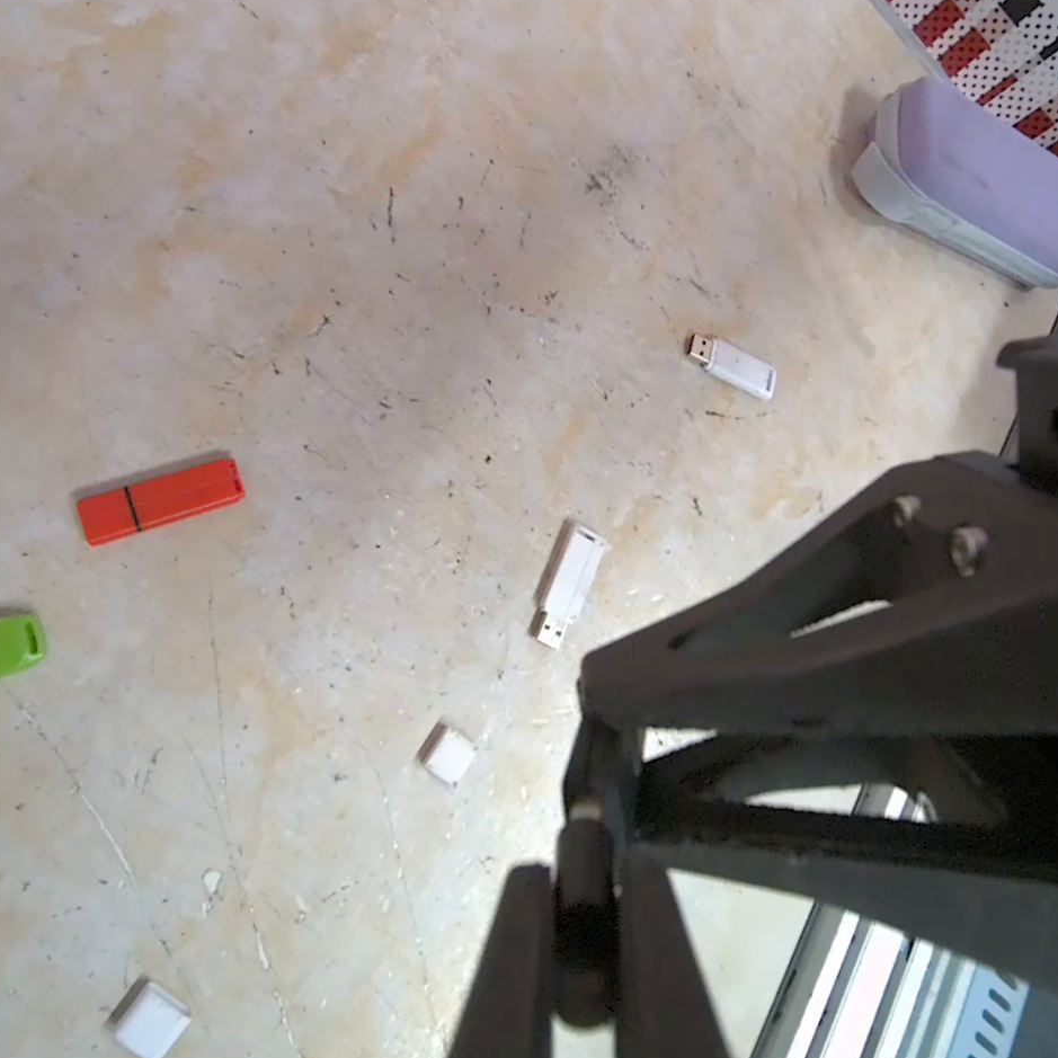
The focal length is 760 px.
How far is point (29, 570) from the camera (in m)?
0.277
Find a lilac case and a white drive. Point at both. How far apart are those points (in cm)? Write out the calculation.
Lilac case: at (975, 178), depth ≈ 46.6 cm
White drive: at (732, 369), depth ≈ 41.2 cm
Difference across the image ≈ 19.7 cm
Depth difference = 46.6 − 41.2 = 5.4 cm
Total distance = √(difference across the image² + depth difference²) = √(19.7² + 5.4²) = 20.4 cm
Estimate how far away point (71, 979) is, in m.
0.261
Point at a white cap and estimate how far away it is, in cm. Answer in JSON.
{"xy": [447, 752], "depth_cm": 32.0}
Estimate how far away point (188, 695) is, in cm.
29.0
